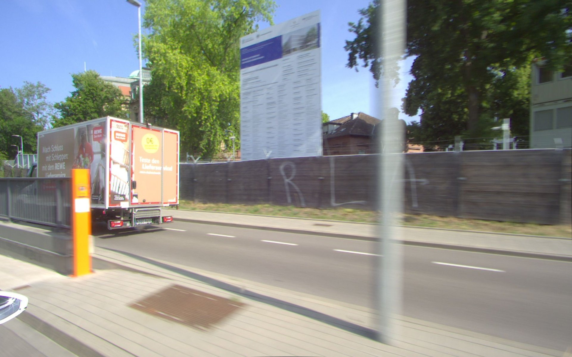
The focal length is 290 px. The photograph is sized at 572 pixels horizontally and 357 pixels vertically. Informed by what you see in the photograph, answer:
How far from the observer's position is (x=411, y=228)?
8.53 m

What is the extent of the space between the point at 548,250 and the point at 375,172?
5.40 m

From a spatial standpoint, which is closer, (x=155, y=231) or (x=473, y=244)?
(x=473, y=244)

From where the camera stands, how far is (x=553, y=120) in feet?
59.3

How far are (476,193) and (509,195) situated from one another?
2.65 ft

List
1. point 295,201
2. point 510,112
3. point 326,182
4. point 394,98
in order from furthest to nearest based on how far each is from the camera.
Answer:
point 510,112
point 295,201
point 326,182
point 394,98

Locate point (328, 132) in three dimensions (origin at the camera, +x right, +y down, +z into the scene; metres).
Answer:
(6.06, -7.11, 41.82)

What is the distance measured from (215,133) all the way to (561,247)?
2897 centimetres

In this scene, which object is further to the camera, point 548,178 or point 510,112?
point 510,112

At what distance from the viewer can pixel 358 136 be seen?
3716 centimetres

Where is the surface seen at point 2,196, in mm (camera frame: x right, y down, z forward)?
(-6930, 293, 7132)

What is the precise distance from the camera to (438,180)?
381 inches

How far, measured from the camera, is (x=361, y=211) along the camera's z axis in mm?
10977

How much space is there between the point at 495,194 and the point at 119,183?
10523 millimetres

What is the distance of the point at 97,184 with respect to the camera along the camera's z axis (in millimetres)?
7428

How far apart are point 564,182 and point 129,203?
38.1ft

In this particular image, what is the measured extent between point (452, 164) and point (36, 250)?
10.9m

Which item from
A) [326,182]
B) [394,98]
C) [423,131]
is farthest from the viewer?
[423,131]

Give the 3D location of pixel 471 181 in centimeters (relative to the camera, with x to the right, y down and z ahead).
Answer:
(581, -8, 917)

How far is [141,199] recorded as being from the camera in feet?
24.9

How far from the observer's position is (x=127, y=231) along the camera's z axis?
8642mm

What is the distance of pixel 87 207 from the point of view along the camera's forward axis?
4.64 metres
